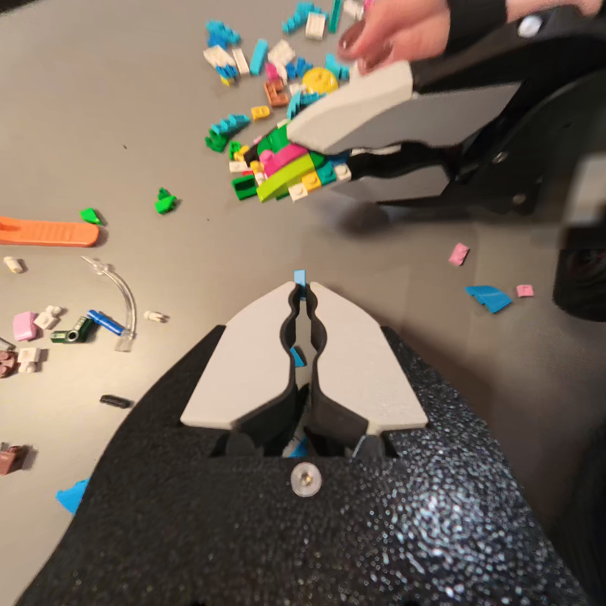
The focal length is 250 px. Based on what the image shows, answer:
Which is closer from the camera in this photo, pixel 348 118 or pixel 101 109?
pixel 348 118

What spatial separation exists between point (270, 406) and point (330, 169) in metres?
0.112

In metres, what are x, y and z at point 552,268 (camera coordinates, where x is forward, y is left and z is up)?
(0.192, -0.189, 0.026)

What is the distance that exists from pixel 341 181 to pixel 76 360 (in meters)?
0.184

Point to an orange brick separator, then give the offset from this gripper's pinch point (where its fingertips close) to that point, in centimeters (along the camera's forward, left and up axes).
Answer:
(49,233), offset (2.2, 16.6, 3.6)

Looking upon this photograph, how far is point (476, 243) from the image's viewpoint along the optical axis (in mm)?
194

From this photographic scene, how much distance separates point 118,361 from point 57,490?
68 millimetres

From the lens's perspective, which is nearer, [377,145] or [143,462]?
[143,462]

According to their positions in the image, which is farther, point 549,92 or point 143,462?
point 549,92

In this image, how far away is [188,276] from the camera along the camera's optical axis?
0.562ft

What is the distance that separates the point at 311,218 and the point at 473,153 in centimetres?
10.2

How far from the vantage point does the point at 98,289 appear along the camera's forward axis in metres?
0.164

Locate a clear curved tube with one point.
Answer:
[131, 305]

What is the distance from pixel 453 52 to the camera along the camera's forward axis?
0.318ft

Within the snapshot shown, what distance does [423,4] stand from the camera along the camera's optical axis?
3.78 inches

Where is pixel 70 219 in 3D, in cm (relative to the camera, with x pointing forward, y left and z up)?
(17.6, 16.1, 5.7)

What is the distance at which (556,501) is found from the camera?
0.149 metres

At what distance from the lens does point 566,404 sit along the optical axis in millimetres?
166

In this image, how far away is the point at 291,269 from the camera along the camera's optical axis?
0.178 metres
